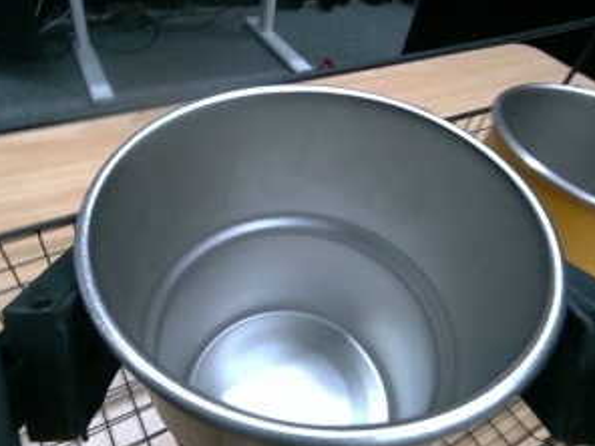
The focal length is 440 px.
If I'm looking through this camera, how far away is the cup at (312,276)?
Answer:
about 11.5 cm
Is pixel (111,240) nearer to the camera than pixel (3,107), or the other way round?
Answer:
pixel (111,240)
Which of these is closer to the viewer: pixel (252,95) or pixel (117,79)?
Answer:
pixel (252,95)
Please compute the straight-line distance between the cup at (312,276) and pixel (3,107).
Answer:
about 154.0 cm
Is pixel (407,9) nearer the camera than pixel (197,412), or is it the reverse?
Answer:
pixel (197,412)
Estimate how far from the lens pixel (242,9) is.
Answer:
about 202.7 cm
